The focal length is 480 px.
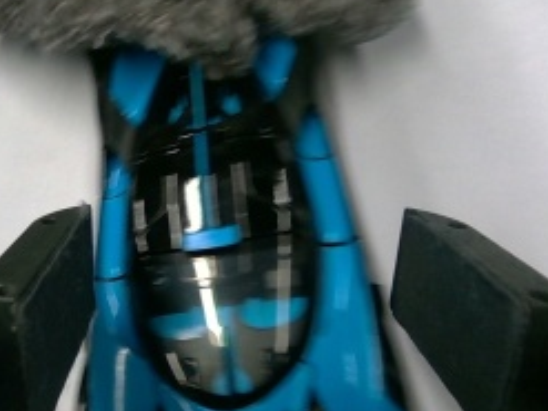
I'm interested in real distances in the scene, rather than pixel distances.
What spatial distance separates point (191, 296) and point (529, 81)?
122mm

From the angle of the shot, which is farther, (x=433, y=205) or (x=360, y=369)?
(x=433, y=205)

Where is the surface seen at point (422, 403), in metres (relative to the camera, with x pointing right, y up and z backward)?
(0.033, -0.044, -0.115)

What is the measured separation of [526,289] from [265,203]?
0.060 metres

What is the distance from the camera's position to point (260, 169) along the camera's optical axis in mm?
121

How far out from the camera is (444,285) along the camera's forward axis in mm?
84

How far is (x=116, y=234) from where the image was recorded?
0.339 feet

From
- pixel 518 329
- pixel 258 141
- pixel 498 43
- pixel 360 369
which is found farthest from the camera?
pixel 498 43

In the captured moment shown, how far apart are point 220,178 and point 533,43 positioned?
4.48 inches

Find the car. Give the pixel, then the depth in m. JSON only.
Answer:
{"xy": [227, 303], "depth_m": 0.107}

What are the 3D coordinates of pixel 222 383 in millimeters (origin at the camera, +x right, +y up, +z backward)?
(-9, -32, -88)

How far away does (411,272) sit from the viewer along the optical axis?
0.305 ft

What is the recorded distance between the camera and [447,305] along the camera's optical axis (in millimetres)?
83

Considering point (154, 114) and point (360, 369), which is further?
point (154, 114)

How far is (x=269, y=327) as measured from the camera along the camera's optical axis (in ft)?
0.331

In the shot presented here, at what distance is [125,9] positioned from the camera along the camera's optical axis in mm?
124

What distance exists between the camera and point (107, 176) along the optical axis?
0.112 m

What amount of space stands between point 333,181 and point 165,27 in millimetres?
58
